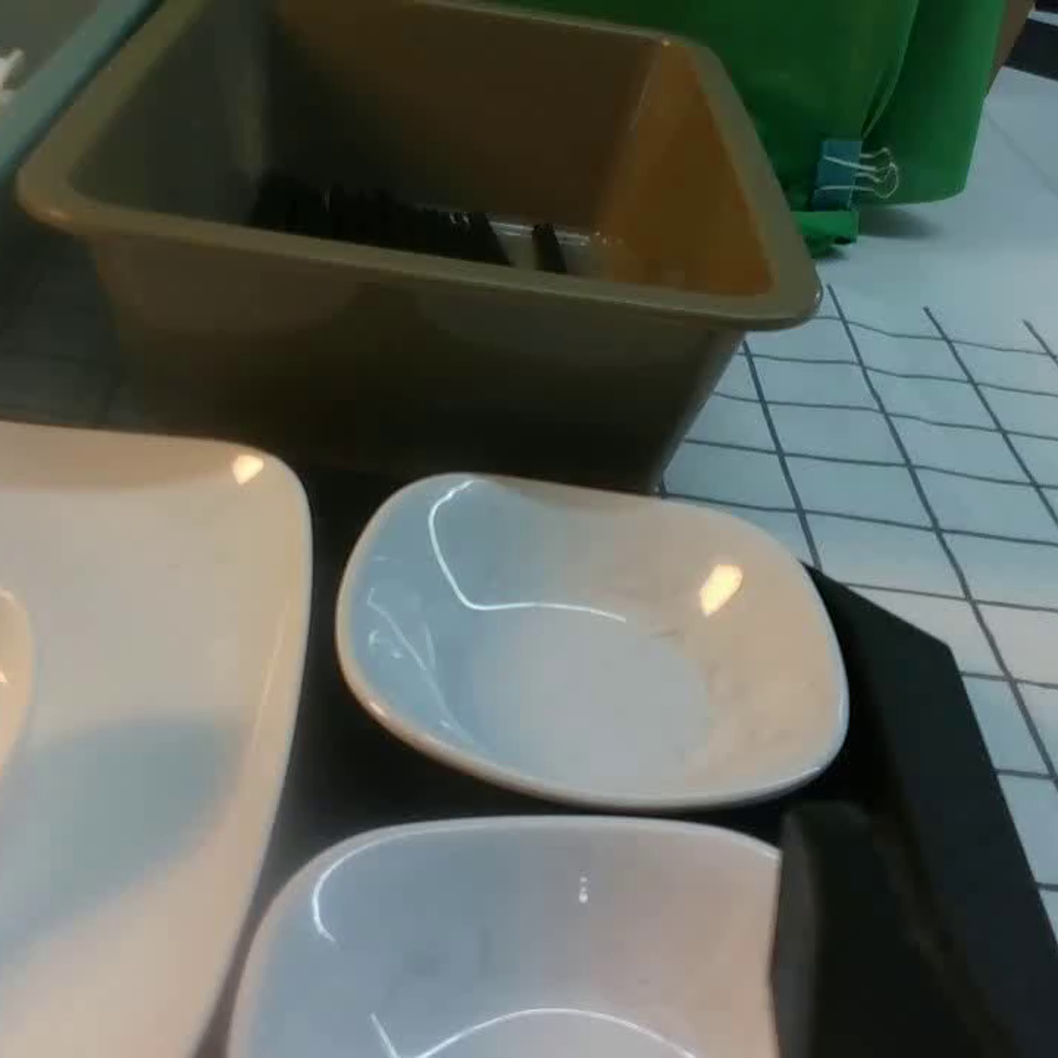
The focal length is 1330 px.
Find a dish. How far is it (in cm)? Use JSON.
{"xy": [587, 644], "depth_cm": 37.4}
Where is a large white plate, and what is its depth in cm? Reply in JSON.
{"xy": [137, 531], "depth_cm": 37.6}
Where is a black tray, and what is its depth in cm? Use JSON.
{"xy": [914, 773], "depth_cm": 31.2}
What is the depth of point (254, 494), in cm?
38.3
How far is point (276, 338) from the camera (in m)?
0.393
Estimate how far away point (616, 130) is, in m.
0.596
